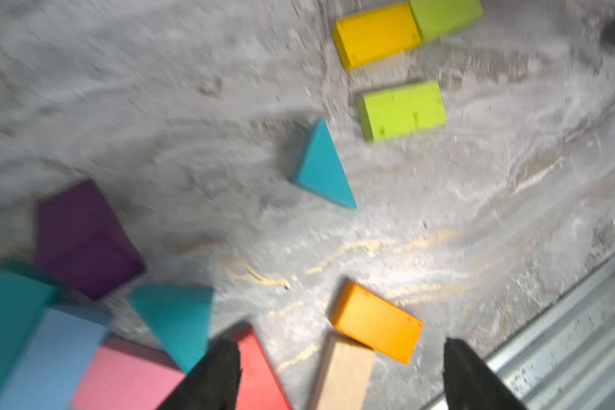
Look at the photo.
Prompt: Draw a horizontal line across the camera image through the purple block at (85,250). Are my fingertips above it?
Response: No.

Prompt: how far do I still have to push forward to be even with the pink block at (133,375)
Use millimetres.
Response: 45 millimetres.

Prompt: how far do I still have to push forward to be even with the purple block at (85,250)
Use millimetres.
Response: 66 millimetres.

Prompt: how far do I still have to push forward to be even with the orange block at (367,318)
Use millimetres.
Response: 85 millimetres.

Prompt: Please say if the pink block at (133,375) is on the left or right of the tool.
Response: Left.

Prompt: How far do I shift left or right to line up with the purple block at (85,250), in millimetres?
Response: 128 millimetres left.

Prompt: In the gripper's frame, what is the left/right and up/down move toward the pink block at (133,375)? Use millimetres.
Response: 109 millimetres left / 76 millimetres down.

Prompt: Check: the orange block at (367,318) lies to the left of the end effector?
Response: No.

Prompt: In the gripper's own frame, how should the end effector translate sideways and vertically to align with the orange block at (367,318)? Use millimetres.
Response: 16 millimetres right / 83 millimetres down.

